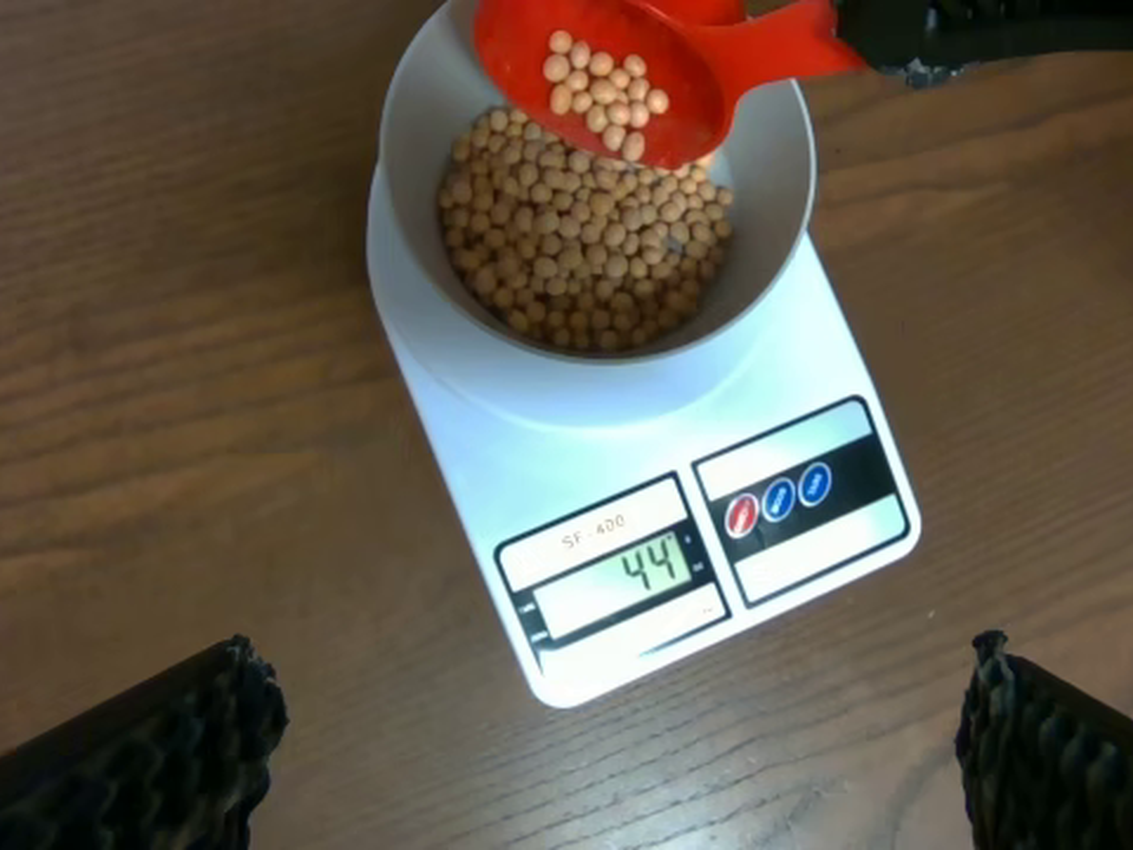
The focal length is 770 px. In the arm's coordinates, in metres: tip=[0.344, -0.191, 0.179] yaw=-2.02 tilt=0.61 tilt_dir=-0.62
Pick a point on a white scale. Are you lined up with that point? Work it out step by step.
White scale: at (680, 482)
Going straight down, the gripper lands at: (565, 597)
Gap right in the image ~ 0.039 m
Gap up in the image ~ 0.039 m
Image right, in the arm's axes = (cos(yaw), sin(yaw)) = (cos(-2.02), sin(-2.02)) = (-0.434, -0.901)
Image up, in the arm's axes = (-sin(yaw), cos(yaw)) = (0.901, -0.434)
Move = gap right * image right + gap up * image up = 0.039 * (-0.434, -0.901) + 0.039 * (0.901, -0.434) = (0.018, -0.052) m
Goal = tip + move = (0.344, -0.191) + (0.018, -0.052) = (0.362, -0.243) m
Length of the move = sqrt(0.018**2 + (-0.052)**2) = 0.055 m
Lined up (within 0.02 m)? 0.055 >= 0.02, so no
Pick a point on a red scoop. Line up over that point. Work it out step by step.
Red scoop: at (711, 60)
Going straight down, the gripper lands at: (565, 597)
Gap right in the image ~ 0.028 m
Gap up in the image ~ 0.132 m
Image right, in the arm's axes = (cos(yaw), sin(yaw)) = (cos(-2.02), sin(-2.02)) = (-0.434, -0.901)
Image up, in the arm's axes = (-sin(yaw), cos(yaw)) = (0.901, -0.434)
Move = gap right * image right + gap up * image up = 0.028 * (-0.434, -0.901) + 0.132 * (0.901, -0.434) = (0.107, -0.083) m
Goal = tip + move = (0.344, -0.191) + (0.107, -0.083) = (0.451, -0.274) m
Length of the move = sqrt(0.107**2 + (-0.083)**2) = 0.135 m
Already lined up (within 0.02 m)? 0.135 >= 0.02, so no
